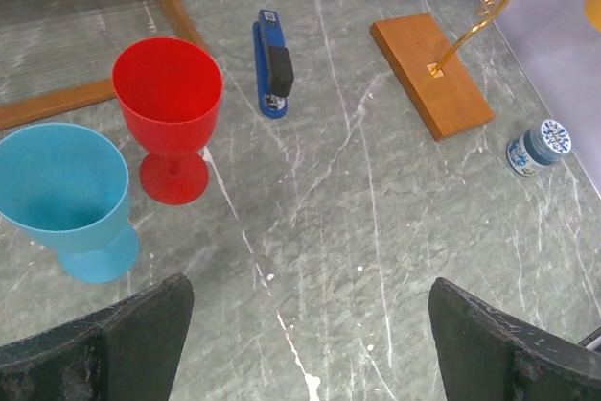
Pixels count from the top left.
Q1. Sorting detections by x descending, would the red cup come after or before an object sitting exactly at the image centre? Answer in JSON.
A1. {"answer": "after"}

Q2. Would pulling the red cup to the right bring it closer to the centre of the photo? Answer in JSON.
A2. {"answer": "yes"}

